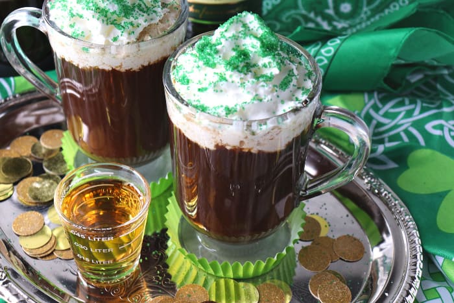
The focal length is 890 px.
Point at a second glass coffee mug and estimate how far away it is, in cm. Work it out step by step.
Location: (253, 160)
Edge pixels: (175, 178), (368, 135)
Apparent span = sqrt((368 - 175)**2 + (178 - 135)**2) = 198 px
True span ~ 10.2 cm
Depth = focal length * true span / apparent span = 890 * 10.2 / 198 = 45.8 cm
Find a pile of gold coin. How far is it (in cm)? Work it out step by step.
Location: (41, 237)
Edge pixels: (15, 218), (71, 258)
Apparent span = sqrt((71 - 15)**2 + (258 - 218)**2) = 69 px
True span ~ 4.0 cm
Depth = focal length * true span / apparent span = 890 * 4.0 / 69 = 51.6 cm
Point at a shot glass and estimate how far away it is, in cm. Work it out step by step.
Location: (104, 218)
Edge pixels: (100, 163), (108, 283)
Apparent span = sqrt((108 - 100)**2 + (283 - 163)**2) = 120 px
True span ~ 6.8 cm
Depth = focal length * true span / apparent span = 890 * 6.8 / 120 = 50.4 cm
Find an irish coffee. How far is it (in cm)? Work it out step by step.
Location: (240, 129)
Edge pixels: (234, 240), (246, 12)
Apparent span = sqrt((246 - 234)**2 + (240 - 12)**2) = 228 px
True span ~ 11.5 cm
Depth = focal length * true span / apparent span = 890 * 11.5 / 228 = 44.9 cm
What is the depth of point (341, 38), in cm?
61.8
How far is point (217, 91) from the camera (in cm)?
43.3
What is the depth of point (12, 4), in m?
0.59
